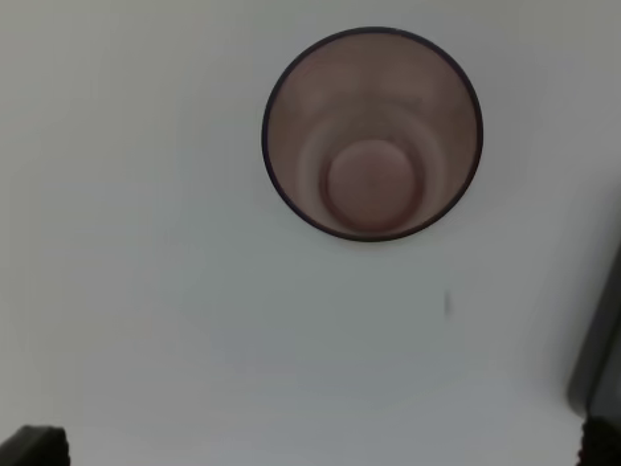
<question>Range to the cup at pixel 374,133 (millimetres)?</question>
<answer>The cup at pixel 374,133 sits 353mm from the camera.</answer>
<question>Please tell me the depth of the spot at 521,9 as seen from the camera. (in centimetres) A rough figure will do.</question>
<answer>From where the picture was taken, the spot at 521,9 is about 35cm away.</answer>
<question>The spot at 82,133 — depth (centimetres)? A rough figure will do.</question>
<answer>The spot at 82,133 sits 36cm from the camera.</answer>
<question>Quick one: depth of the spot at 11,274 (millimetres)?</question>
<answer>From where the picture was taken, the spot at 11,274 is about 360mm away.</answer>
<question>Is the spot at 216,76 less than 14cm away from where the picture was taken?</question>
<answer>No</answer>
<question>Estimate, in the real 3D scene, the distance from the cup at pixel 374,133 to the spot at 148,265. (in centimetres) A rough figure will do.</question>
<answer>A string stretched from the cup at pixel 374,133 to the spot at 148,265 would measure 12cm.</answer>
